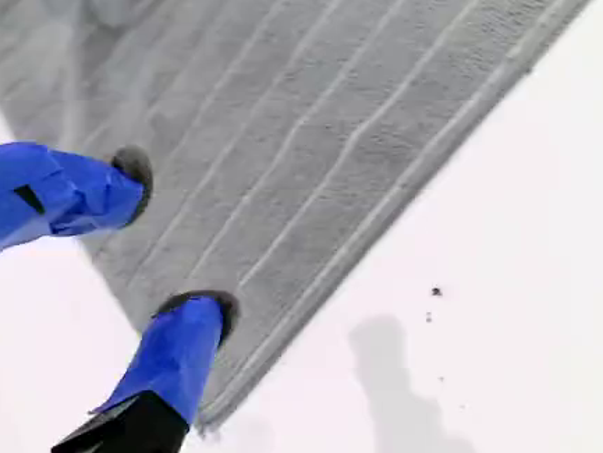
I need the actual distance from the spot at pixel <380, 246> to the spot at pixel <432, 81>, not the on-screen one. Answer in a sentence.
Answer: That's roughly 0.059m.
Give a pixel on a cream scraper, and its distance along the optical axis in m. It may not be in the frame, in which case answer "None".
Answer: None
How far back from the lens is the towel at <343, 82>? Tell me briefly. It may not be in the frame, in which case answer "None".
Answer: Depth: 0.240m.
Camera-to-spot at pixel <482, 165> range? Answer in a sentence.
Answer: The depth is 0.204m.
